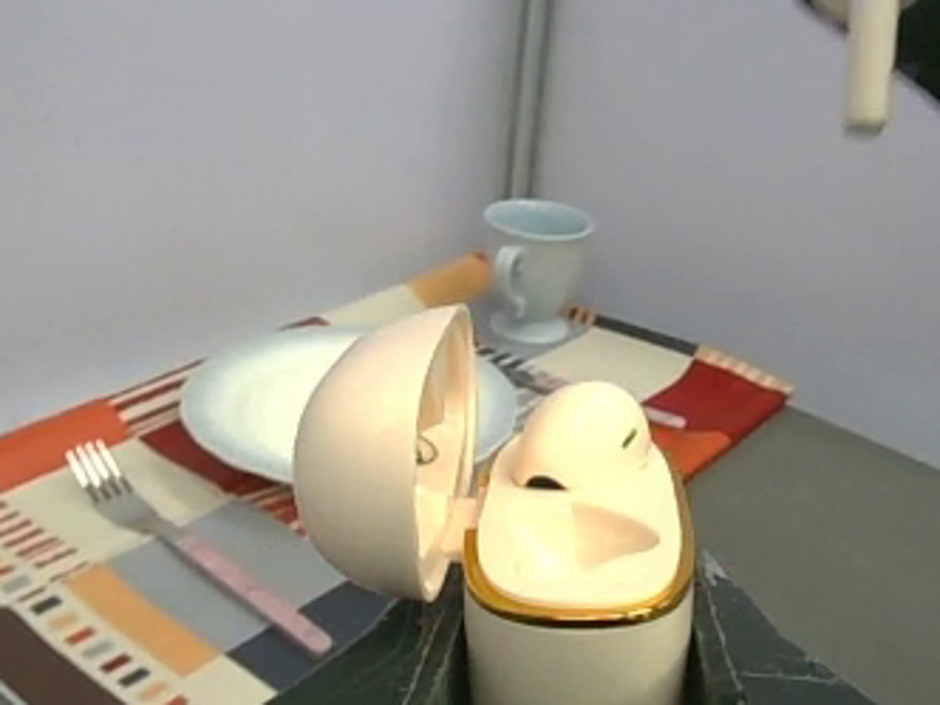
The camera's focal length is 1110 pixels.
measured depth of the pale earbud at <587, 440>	12.5 cm
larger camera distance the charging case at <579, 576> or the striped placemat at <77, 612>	The striped placemat
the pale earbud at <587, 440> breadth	1.5 cm
